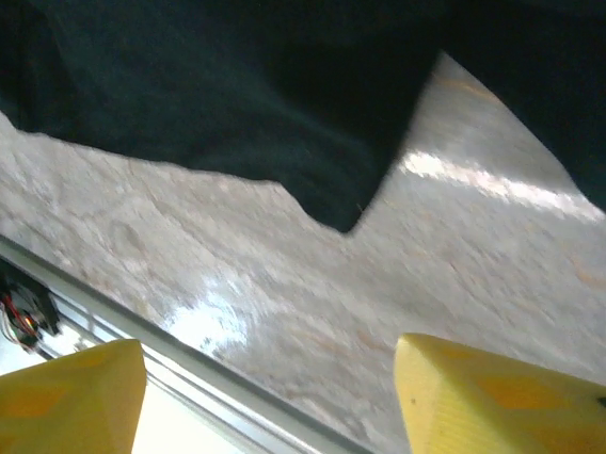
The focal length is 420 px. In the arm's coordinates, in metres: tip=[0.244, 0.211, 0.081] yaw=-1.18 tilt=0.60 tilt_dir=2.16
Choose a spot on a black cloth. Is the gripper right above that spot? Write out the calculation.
Black cloth: pixel (59, 33)
Where the gripper would land: (380, 212)
Offset right in the picture ≈ -0.146 m
Offset up in the picture ≈ 0.048 m
Picture right, in the arm's axes = (cos(yaw), sin(yaw)) = (cos(-1.18), sin(-1.18)) = (0.381, -0.925)
Picture up, in the arm's axes = (-sin(yaw), cos(yaw)) = (0.925, 0.381)
Move = offset right × picture right + offset up × picture up = -0.146 × (0.381, -0.925) + 0.048 × (0.925, 0.381) = (-0.011, 0.153) m
New position = tip + move = (0.244, 0.211) + (-0.011, 0.153) = (0.233, 0.364) m
Length of the move = √((-0.011)² + 0.153²) = 0.153 m
Lined up (within 0.02 m)? 0.153 ≥ 0.02, so no
